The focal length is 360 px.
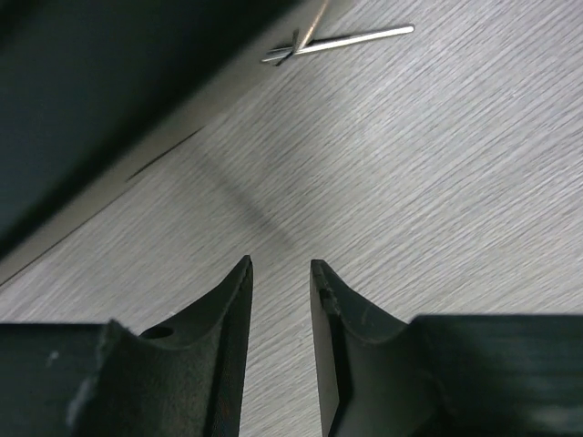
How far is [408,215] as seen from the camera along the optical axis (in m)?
0.170

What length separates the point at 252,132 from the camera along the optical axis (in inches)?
6.06

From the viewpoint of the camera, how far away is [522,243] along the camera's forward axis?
177 mm

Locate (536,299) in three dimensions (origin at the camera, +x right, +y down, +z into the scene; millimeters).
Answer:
(132, 42, 191)

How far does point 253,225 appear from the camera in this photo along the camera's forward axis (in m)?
0.171

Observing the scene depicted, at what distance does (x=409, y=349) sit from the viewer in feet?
0.136

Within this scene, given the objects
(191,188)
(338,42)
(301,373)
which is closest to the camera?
(338,42)

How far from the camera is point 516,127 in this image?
0.155 m

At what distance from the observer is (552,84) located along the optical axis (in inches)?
5.81

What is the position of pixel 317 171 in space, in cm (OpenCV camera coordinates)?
(1.1, -2.2, 16.1)

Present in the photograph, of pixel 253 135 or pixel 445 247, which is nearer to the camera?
pixel 253 135

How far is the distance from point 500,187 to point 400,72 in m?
0.072

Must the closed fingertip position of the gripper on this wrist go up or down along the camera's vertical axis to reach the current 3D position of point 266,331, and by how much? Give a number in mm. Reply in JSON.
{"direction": "down", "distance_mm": 43}

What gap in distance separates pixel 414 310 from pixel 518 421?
17.3 cm

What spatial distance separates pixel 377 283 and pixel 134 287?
0.126 metres

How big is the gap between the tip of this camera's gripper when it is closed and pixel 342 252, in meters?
0.040

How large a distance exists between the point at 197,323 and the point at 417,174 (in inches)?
4.79

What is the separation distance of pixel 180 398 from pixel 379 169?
131mm

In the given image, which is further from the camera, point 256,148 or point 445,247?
point 445,247

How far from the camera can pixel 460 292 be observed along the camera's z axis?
0.618 feet

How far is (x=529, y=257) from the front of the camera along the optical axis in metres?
0.181

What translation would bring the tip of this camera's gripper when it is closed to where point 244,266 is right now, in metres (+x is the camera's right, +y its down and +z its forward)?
(-0.014, -0.001, -0.016)

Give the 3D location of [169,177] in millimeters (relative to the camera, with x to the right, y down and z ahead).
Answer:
(-55, -20, 161)

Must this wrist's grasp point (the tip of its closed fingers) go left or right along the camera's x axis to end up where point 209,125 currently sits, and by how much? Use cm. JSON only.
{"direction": "left", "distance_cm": 3.2}

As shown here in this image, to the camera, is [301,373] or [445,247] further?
[301,373]

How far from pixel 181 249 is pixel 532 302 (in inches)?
7.38

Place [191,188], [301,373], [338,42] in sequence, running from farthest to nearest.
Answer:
1. [301,373]
2. [191,188]
3. [338,42]
